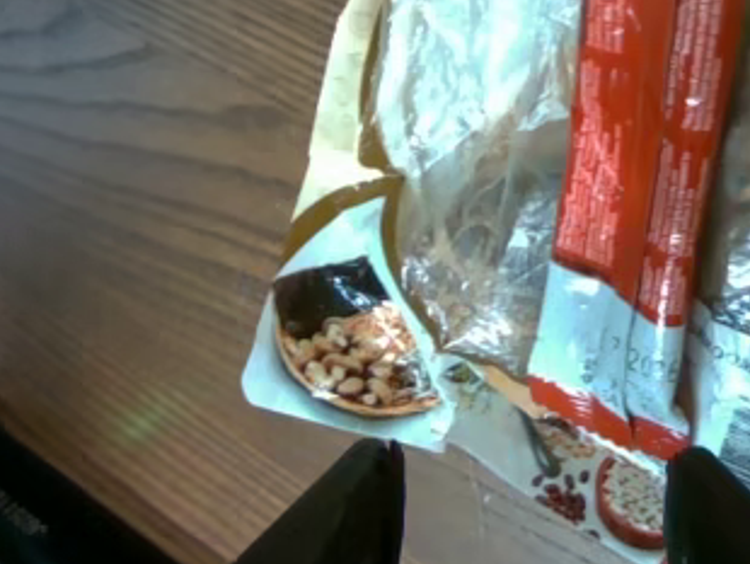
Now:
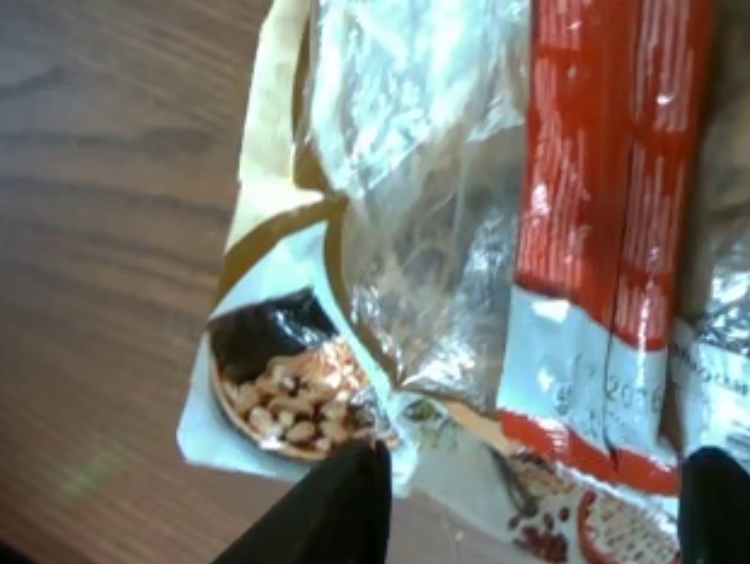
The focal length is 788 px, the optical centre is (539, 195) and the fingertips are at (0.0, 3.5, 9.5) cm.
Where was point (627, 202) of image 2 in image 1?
[655, 191]
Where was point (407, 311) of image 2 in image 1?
[453, 280]
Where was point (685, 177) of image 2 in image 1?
[708, 172]
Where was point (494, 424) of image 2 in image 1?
[525, 389]
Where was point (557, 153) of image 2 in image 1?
[596, 145]
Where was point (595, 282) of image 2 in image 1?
[623, 262]
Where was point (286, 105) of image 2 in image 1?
[355, 89]
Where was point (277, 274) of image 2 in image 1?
[336, 242]
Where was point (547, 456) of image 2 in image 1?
[572, 421]
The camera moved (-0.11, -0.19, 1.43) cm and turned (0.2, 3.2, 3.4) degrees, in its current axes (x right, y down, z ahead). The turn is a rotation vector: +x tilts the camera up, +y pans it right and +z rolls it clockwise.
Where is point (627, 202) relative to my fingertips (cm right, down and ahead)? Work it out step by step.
Match in image 1: (655, 191)
Lens distortion: small
With the camera's turn undone = (655, 191) rotated by (-0.2, -3.2, -3.4) degrees = (610, 188)
Parallax in x = 610 - 627 = -17 px
Pixels from centre = 610 - 539 = 71 px
Depth = (focal length * move right - pixels from centre * move ahead) / parallax = (788 * (-0.11) - 71 * 1.43) / (-17) = (-86.68 - 101.53) / (-17) = -188.21 / (-17) = 11.1 cm
Right of the camera = (x - centre x) * depth / focal length = (627 - 539) * 11.1 / 788 = 1.2 cm
Down from the camera = (y - centre y) * depth / focal length = (202 - 195) * 11.1 / 788 = 0.1 cm
From the fingertips = (right, down, depth) - fingertips = (1.2, 0.1, 11.1) - (0.0, 3.5, 9.5) = (1.2, -3.4, 1.6) cm
Between the fingers? no
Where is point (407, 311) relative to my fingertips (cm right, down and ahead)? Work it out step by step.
Match in image 1: (453, 280)
Lens distortion: small
With the camera's turn undone = (453, 280) rotated by (-0.2, -3.2, -3.4) degrees = (413, 290)
Parallax in y = 290 - 311 = -21 px
Pixels from centre = 290 - 195 = 95 px
Depth = (focal length * move down - pixels from centre * move ahead) / parallax = (788 * (-0.19) - 95 * 1.43) / (-21) = (-149.72 - 135.85) / (-21) = -285.57 / (-21) = 13.6 cm
Right of the camera = (x - centre x) * depth / focal length = (407 - 539) * 13.6 / 788 = -2.3 cm
Down from the camera = (y - centre y) * depth / focal length = (311 - 195) * 13.6 / 788 = 2.0 cm
From the fingertips = (right, down, depth) - fingertips = (-2.3, 2.0, 13.6) - (0.0, 3.5, 9.5) = (-2.3, -1.5, 4.1) cm
Between the fingers? no
